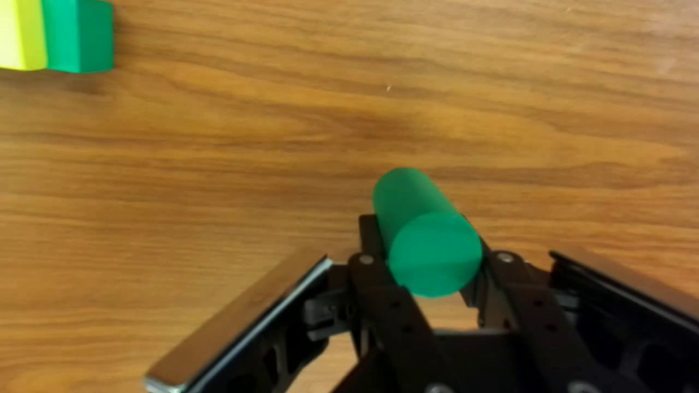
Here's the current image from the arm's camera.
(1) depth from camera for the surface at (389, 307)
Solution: 9.6 cm.
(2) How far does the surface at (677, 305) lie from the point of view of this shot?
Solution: 10.3 cm.
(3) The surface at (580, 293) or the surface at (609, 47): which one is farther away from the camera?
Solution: The surface at (609, 47).
